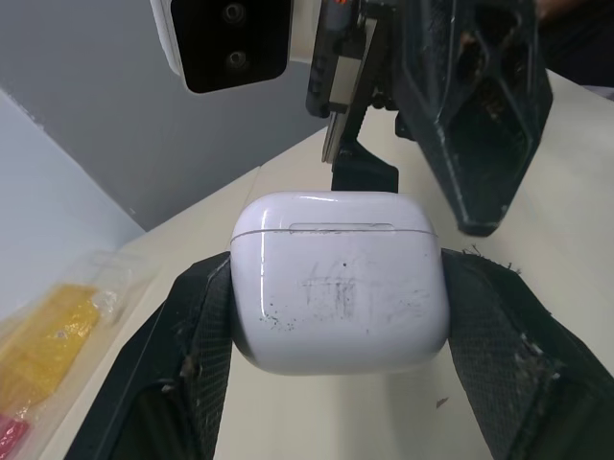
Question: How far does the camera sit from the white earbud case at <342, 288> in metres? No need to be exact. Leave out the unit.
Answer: 0.08

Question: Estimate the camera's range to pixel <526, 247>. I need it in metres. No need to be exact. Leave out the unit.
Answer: 0.22

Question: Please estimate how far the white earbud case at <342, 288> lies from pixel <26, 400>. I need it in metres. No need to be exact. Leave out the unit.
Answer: 0.50

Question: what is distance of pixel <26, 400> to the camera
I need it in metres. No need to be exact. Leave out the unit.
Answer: 0.42

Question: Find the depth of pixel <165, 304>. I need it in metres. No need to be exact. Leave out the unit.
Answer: 0.07

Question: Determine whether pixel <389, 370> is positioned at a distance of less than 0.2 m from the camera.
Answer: yep

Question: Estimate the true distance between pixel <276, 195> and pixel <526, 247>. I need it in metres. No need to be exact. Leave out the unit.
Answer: 0.19

